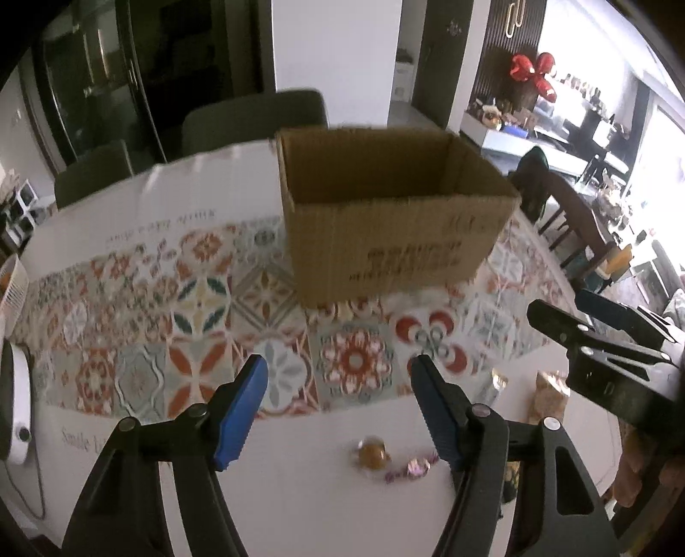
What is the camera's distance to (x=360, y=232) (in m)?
0.205

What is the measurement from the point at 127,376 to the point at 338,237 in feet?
1.006

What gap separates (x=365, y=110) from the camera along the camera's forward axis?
1.156m

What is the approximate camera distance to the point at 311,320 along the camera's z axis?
0.967 ft

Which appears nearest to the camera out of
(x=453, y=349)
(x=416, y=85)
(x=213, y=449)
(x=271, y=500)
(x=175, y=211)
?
(x=213, y=449)

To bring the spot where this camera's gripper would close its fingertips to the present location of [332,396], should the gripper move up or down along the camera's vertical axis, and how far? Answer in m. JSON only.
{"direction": "down", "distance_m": 0.071}

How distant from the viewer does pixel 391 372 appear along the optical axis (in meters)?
0.265

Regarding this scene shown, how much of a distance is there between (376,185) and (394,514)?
1.278ft

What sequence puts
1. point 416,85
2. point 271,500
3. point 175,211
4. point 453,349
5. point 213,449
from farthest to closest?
point 416,85 → point 175,211 → point 453,349 → point 271,500 → point 213,449

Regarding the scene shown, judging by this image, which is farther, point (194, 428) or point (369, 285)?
point (369, 285)

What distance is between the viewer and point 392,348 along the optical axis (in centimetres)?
28.0

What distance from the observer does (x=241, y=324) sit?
0.289 meters

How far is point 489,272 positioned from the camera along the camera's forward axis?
34.3 cm

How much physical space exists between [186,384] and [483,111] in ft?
8.264

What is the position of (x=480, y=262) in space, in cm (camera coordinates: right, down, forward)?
(17.4, -3.6, 29.0)

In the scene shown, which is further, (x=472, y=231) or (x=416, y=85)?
(x=416, y=85)

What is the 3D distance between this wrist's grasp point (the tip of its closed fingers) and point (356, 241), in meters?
0.113

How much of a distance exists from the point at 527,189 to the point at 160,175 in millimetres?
951

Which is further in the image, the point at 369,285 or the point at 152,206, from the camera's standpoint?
the point at 152,206

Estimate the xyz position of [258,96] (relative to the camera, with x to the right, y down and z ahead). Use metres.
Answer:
(-0.195, -0.472, 0.487)

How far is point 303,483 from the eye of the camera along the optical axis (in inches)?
7.88

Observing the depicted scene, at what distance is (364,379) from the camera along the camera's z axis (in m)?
0.260

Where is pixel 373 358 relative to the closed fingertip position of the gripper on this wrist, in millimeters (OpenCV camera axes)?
(36, 37, 143)

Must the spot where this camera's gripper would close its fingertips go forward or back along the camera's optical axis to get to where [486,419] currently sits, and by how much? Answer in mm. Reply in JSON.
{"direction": "back", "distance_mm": 64}

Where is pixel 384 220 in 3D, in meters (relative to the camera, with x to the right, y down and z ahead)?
(0.035, -0.055, 0.198)

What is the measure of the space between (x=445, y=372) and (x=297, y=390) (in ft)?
0.527
